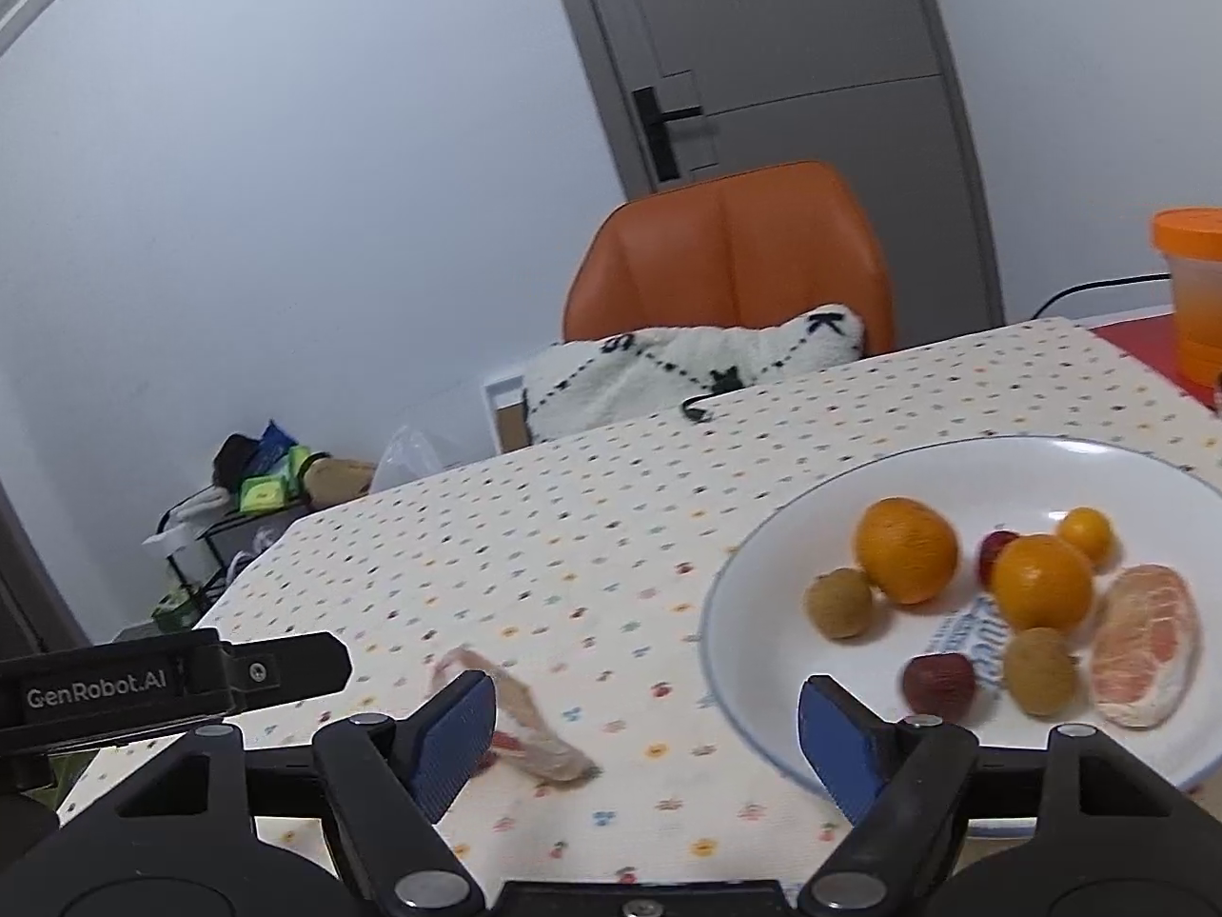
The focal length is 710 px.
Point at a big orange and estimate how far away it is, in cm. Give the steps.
Position in the image: (905, 545)
Opposite edges: (873, 583), (938, 514)
Apparent size = √((938 − 873)² + (583 − 514)²) = 95 px
True size ≈ 3.6 cm
Distance = focal length × true size ÷ apparent size = 710 × 3.6 ÷ 95 = 26.9 cm
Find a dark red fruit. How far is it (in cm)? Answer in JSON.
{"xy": [936, 683], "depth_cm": 20.1}
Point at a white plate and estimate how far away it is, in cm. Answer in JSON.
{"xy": [762, 648], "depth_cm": 24.5}
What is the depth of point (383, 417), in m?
1.857
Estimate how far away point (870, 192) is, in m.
1.544
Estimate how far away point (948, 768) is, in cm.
7.8
